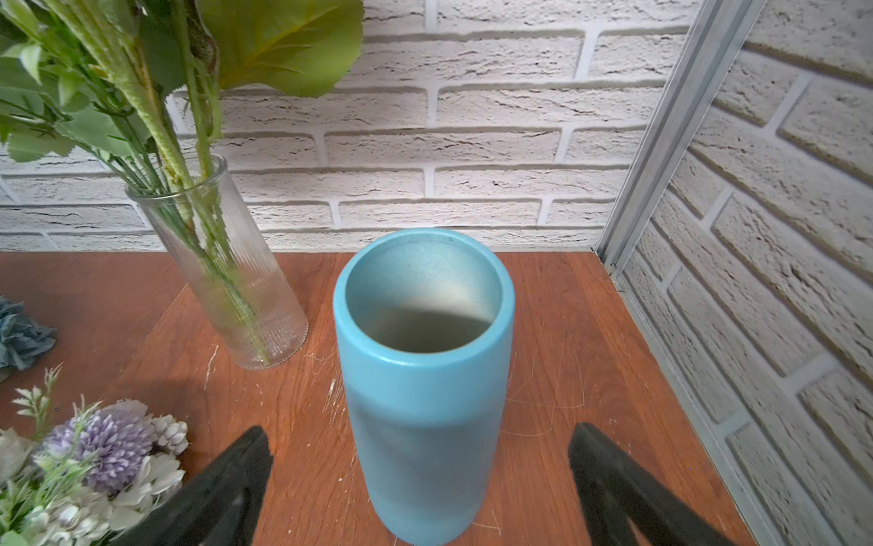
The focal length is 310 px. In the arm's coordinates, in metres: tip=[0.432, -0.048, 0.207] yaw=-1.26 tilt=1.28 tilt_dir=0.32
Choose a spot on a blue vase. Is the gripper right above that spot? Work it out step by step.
Blue vase: pixel (423, 294)
Where the gripper would land: (426, 516)
Error right in the image ≈ 0.003 m
Error up in the image ≈ 0.074 m
Image right, in the arm's axes = (cos(yaw), sin(yaw)) = (cos(-1.26), sin(-1.26)) = (0.306, -0.952)
Image up, in the arm's axes = (-sin(yaw), cos(yaw)) = (0.952, 0.306)
Move = error right · image right + error up · image up = 0.003 · (0.306, -0.952) + 0.074 · (0.952, 0.306) = (0.071, 0.020) m
New position = tip + move = (0.432, -0.048) + (0.071, 0.020) = (0.503, -0.028) m
Length of the move = √(0.071² + 0.020²) = 0.074 m
Lined up (within 0.02 m)? 0.074 ≥ 0.02, so no
